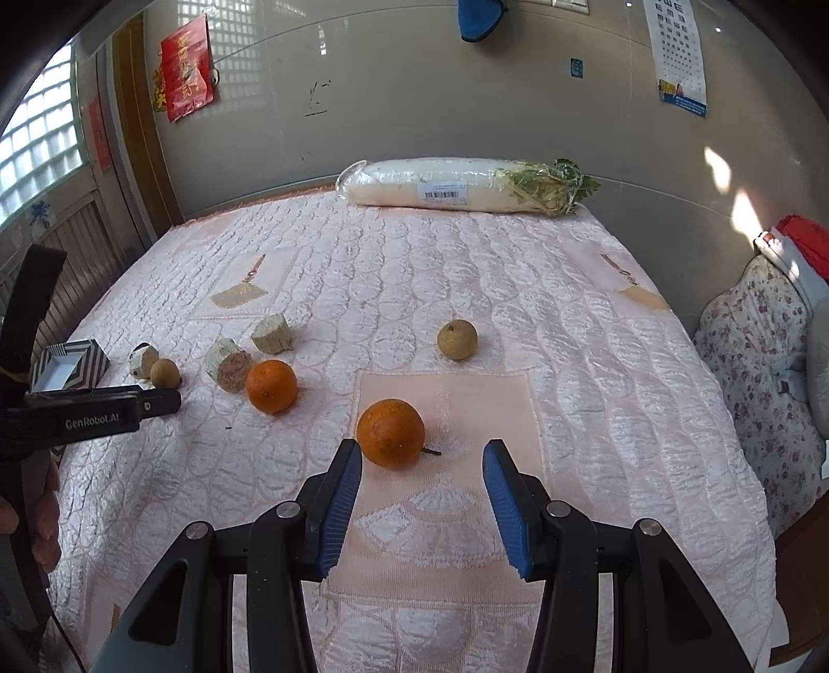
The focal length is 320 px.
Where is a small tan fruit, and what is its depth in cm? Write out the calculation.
Location: (457, 339)
Endpoints: (443, 325), (473, 355)
Apparent size = sqrt((473 - 443)^2 + (355 - 325)^2) = 42 px
Physical size ≈ 2.5 cm
Depth = focal length * physical size / apparent size = 320 * 2.5 / 42 = 19.0 cm
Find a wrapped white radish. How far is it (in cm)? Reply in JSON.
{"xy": [456, 185], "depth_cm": 32.8}
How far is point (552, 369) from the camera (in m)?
0.185
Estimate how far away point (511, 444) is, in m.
0.155
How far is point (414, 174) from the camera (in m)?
0.334
